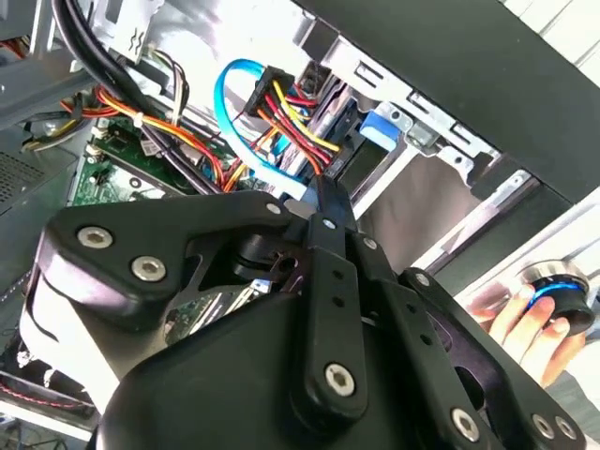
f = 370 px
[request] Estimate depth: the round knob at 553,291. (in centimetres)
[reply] 36.7 centimetres
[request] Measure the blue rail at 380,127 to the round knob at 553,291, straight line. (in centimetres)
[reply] 32.2 centimetres
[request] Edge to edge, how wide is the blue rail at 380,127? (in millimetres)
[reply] 12 millimetres
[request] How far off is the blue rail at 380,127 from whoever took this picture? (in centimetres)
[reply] 15.9 centimetres
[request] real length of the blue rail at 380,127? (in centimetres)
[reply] 1.8 centimetres
